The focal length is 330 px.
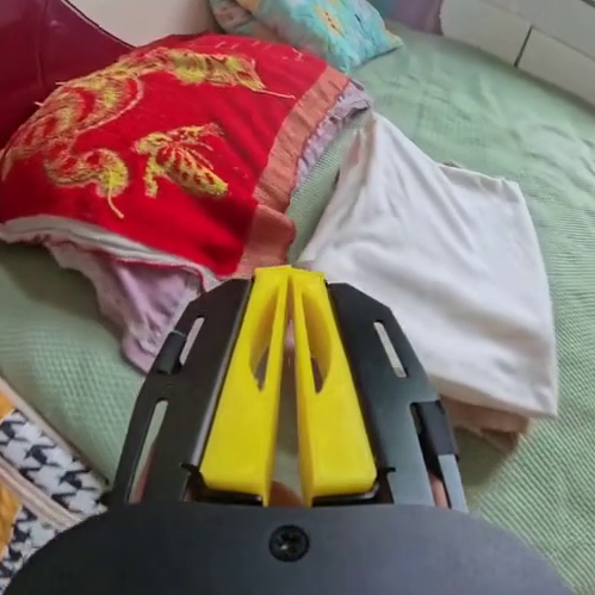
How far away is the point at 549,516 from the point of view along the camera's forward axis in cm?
27.5

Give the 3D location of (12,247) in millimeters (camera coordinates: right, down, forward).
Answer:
(-412, -70, 377)

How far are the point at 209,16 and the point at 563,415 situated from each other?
106.1 cm

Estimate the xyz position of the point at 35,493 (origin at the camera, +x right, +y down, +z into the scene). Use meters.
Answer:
(-0.266, 0.201, 0.243)

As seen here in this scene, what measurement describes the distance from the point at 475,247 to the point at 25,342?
56.0 centimetres

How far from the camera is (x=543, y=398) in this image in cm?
30.1

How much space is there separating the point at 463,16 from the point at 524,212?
1412 millimetres

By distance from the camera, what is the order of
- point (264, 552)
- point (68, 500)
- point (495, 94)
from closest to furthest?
point (264, 552) → point (68, 500) → point (495, 94)

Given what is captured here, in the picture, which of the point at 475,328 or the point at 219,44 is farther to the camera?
the point at 219,44

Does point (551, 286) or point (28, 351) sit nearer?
point (28, 351)

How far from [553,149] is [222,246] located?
908mm

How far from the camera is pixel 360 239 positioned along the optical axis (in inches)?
13.33

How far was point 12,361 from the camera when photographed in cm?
30.4

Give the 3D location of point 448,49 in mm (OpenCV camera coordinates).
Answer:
(639, -1034, 1091)

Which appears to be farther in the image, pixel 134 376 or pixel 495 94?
pixel 495 94

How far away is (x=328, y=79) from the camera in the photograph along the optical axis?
1.906 ft

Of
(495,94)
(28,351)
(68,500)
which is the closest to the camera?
(68,500)

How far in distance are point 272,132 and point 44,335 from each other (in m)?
0.415

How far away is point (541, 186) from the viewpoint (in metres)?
0.583

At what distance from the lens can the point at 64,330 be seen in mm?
328

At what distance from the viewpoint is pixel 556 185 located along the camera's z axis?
0.593 meters

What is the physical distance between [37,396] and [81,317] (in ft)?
0.342

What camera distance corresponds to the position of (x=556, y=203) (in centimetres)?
55.3
